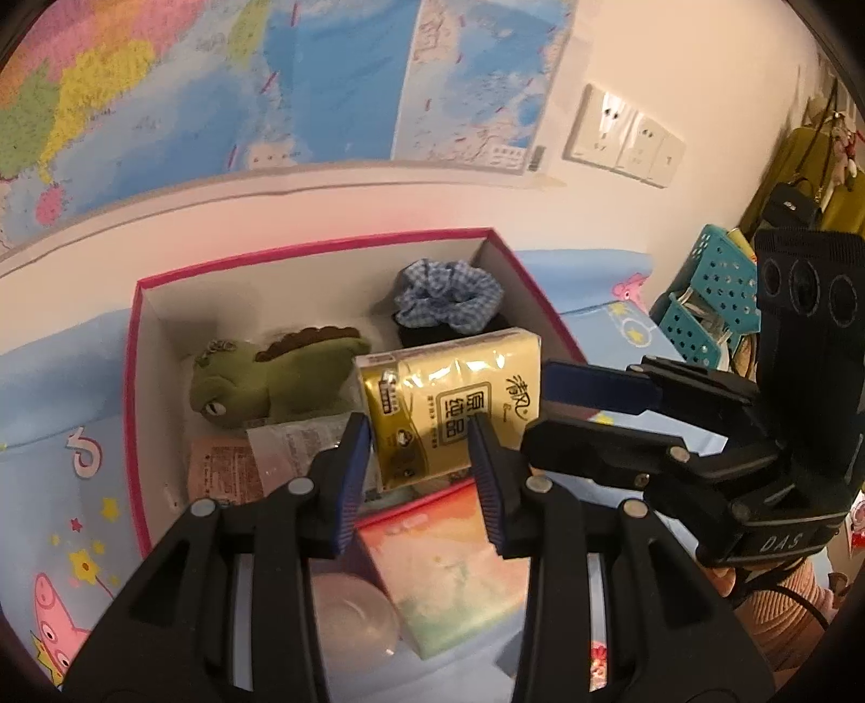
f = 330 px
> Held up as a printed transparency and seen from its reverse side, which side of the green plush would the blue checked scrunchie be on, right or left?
left
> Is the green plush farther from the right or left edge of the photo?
right
